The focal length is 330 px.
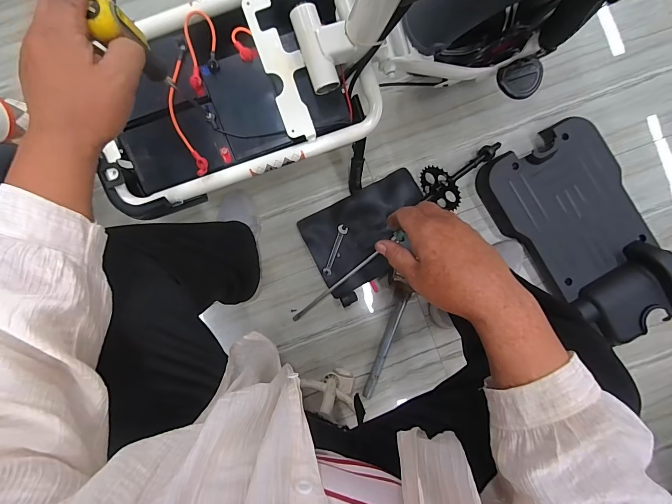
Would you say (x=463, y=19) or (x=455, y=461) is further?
(x=463, y=19)

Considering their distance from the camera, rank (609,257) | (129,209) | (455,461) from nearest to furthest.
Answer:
(455,461)
(129,209)
(609,257)

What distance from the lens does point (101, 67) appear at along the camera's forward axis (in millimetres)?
247

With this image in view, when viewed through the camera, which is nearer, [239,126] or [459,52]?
[239,126]

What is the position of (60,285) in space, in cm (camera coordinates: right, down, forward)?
(-20.2, 2.4, 24.5)

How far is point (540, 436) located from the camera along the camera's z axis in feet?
0.81

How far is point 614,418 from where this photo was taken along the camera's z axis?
23.8 cm

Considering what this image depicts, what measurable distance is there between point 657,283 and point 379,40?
2.457ft

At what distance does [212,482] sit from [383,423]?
0.909 feet

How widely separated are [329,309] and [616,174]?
2.345 feet

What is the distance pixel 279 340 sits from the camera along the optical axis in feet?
2.51

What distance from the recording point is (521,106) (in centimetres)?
78.7

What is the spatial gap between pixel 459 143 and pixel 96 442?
2.681 ft

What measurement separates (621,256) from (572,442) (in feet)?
2.27

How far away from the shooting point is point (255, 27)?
1.617 feet

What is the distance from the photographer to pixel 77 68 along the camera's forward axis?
24.4 cm

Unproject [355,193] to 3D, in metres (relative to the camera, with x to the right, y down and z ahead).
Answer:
(0.045, -0.136, 0.771)

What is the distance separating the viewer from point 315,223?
0.77 metres

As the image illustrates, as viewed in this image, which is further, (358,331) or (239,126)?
(358,331)

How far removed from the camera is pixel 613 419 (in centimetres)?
23.7

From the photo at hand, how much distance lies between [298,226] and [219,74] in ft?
1.16

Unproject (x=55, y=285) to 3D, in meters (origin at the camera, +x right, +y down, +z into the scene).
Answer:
(-0.204, 0.024, 0.243)

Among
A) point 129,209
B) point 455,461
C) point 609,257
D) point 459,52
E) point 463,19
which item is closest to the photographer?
point 455,461
